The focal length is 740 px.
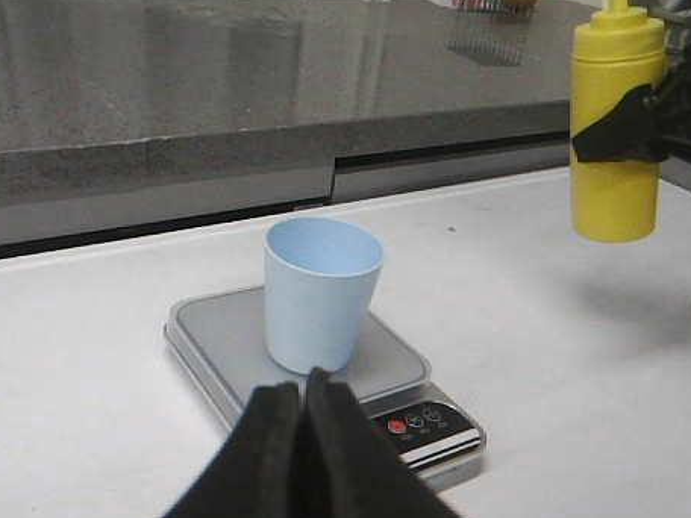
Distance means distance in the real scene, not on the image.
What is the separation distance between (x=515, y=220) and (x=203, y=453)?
1.633ft

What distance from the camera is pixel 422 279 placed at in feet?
2.230

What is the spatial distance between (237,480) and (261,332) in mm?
419

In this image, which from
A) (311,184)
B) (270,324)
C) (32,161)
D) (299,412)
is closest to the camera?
(299,412)

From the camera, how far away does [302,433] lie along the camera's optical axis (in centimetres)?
11.6

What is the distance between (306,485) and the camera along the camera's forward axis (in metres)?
0.108

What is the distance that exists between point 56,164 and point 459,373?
14.00 inches

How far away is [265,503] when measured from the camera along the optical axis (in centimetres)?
8.3

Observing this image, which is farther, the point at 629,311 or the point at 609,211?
the point at 629,311

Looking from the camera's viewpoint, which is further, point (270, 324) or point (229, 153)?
point (229, 153)

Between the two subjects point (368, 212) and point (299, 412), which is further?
point (368, 212)

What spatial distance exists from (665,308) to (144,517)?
0.506m

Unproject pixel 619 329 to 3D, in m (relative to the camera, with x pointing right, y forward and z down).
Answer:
(0.232, 0.652, 0.060)

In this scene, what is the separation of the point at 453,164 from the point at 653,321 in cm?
31.0

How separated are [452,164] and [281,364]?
1.587ft

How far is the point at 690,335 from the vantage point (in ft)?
2.160

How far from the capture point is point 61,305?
22.01 inches

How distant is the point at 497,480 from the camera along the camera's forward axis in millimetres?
466

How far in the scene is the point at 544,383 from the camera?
56.5 centimetres

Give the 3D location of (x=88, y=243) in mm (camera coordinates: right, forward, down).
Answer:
(-233, 664, -14)

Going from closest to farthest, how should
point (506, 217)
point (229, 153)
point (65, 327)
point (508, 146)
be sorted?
1. point (65, 327)
2. point (229, 153)
3. point (506, 217)
4. point (508, 146)

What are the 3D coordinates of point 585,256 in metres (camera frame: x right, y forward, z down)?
(0.242, 0.772, -0.002)

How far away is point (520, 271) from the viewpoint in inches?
28.42
